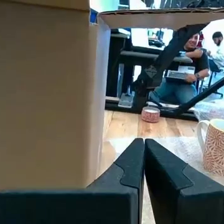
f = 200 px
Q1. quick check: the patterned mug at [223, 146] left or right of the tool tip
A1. right

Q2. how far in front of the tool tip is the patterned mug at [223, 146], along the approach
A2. about 26.1 centimeters

